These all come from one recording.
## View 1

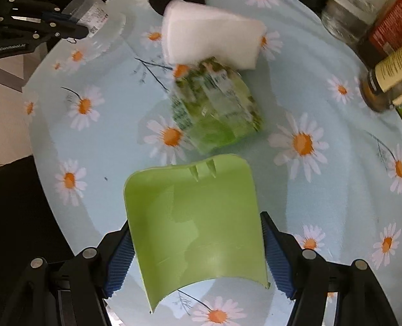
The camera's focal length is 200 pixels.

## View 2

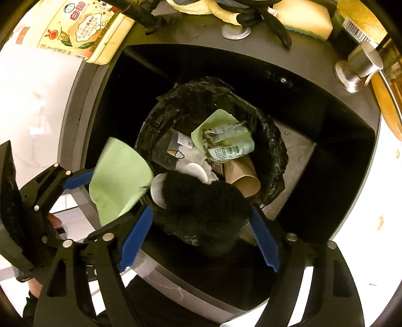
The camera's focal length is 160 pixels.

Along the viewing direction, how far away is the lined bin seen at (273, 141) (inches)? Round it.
I'd say 7 inches.
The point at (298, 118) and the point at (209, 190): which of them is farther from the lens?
The point at (298, 118) is deeper.
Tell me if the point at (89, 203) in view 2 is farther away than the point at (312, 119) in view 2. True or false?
true
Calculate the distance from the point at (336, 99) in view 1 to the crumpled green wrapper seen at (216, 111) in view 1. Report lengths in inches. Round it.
They're about 6 inches apart.
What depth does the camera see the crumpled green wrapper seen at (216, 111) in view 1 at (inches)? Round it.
The crumpled green wrapper seen at (216, 111) in view 1 sits about 7 inches away.
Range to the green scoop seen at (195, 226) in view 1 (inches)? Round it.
Its depth is about 4 inches.
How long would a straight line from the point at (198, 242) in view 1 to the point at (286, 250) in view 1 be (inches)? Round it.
Somewhere around 2 inches.
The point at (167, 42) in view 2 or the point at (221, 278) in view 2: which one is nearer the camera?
The point at (167, 42) in view 2 is closest.
